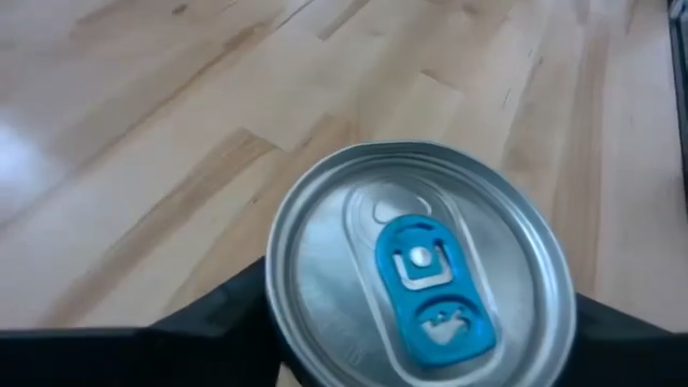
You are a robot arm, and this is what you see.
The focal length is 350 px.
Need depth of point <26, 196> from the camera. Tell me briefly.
Around 19.7 cm.

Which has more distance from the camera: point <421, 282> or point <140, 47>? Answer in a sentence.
Point <140, 47> is the farther one.

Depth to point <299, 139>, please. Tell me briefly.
Estimated at 24.8 cm.

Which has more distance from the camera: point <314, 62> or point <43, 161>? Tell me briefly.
Point <314, 62>, I'd say.

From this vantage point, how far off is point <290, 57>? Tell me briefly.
29.5 cm, roughly.

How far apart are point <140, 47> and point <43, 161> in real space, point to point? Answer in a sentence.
The distance is about 11.9 cm.

